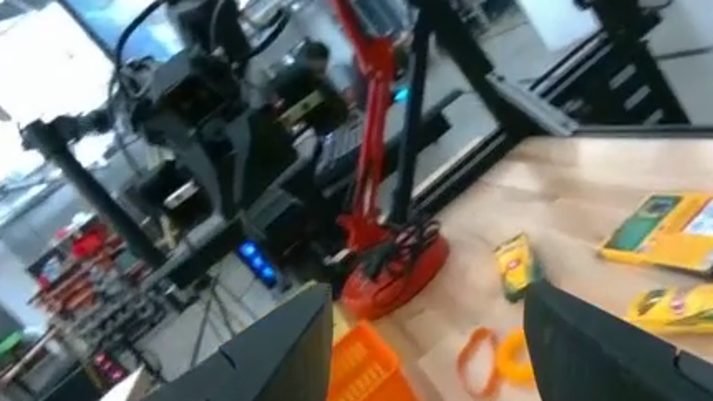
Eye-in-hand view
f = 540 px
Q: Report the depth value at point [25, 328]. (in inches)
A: Maybe 173.0in.
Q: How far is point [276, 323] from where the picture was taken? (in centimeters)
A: Depth: 8.5cm.
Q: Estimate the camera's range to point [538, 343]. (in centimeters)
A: Somewhere near 9.7cm.
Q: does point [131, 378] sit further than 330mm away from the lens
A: yep
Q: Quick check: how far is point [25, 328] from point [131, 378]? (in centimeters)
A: Estimated: 470.6cm.
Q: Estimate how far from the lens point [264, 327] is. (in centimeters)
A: Point [264, 327] sits about 8.3cm away.
